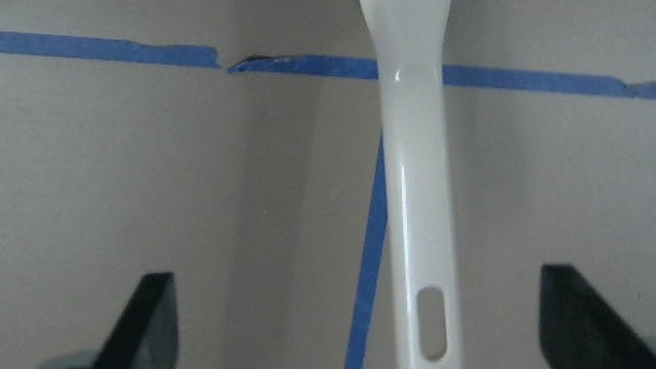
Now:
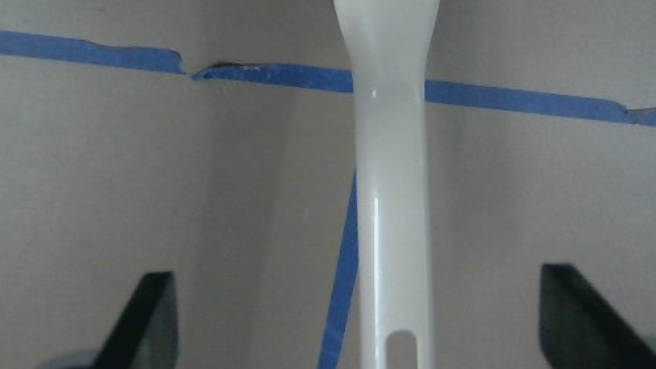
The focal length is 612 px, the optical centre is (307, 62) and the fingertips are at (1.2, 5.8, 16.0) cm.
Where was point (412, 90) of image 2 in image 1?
[434, 71]
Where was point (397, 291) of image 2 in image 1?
[429, 250]
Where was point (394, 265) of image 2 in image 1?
[426, 227]
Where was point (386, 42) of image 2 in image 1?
[408, 30]
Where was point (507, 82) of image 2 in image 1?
[515, 63]
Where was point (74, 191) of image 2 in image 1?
[122, 181]
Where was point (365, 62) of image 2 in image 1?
[391, 48]
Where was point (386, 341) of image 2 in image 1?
[417, 297]
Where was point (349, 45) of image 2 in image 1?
[376, 34]
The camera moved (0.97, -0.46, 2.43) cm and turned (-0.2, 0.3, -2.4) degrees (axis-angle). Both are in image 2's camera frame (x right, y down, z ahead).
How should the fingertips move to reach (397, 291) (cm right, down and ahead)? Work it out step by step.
Match in image 1: (429, 250)
Lens distortion: small
With the camera's turn undone = (429, 250) rotated by (0.2, -0.3, 2.4) degrees = (418, 252)
Disparity in y = 252 - 291 = -39 px
Pixels from centre = 252 - 62 = 190 px
Depth = (focal length * move down - pixels from centre * move ahead) / disparity = (612 * (-0.46) - 190 * 2.43) / (-39) = (-281.52 - 461.7) / (-39) = -743.22 / (-39) = 19.1 cm
Right of the camera = (x - centre x) * depth / focal length = (397 - 307) * 19.1 / 612 = 2.8 cm
Down from the camera = (y - centre y) * depth / focal length = (291 - 62) * 19.1 / 612 = 7.1 cm
Offset = (right, down, depth) - fingertips = (2.8, 7.1, 19.1) - (1.2, 5.8, 16.0) = (1.6, 1.3, 3.1) cm
Between the fingers? no
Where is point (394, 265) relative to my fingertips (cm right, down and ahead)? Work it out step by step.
Match in image 1: (426, 227)
Lens distortion: small
With the camera's turn undone = (426, 227) rotated by (0.2, -0.3, 2.4) degrees = (416, 229)
Disparity in y = 229 - 265 = -36 px
Pixels from centre = 229 - 62 = 167 px
Depth = (focal length * move down - pixels from centre * move ahead) / disparity = (612 * (-0.46) - 167 * 2.43) / (-36) = (-281.52 - 405.81) / (-36) = -687.33 / (-36) = 19.1 cm
Right of the camera = (x - centre x) * depth / focal length = (394 - 307) * 19.1 / 612 = 2.7 cm
Down from the camera = (y - centre y) * depth / focal length = (265 - 62) * 19.1 / 612 = 6.3 cm
Offset = (right, down, depth) - fingertips = (2.7, 6.3, 19.1) - (1.2, 5.8, 16.0) = (1.5, 0.5, 3.1) cm
Between the fingers? no
